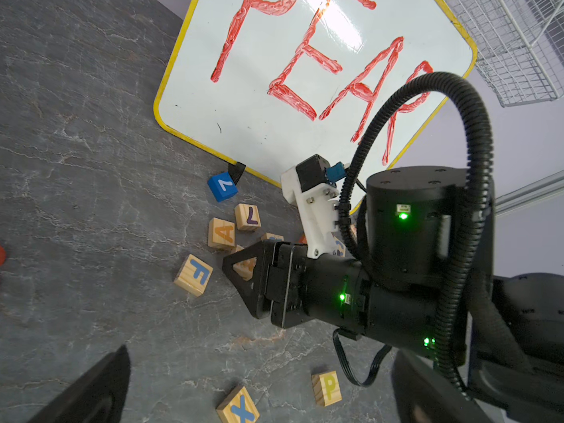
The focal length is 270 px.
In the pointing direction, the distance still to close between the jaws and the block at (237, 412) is 8.5 cm.
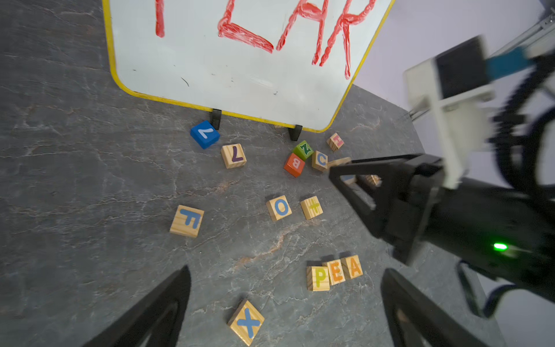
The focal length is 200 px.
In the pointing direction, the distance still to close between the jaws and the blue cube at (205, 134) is 21.9 cm.
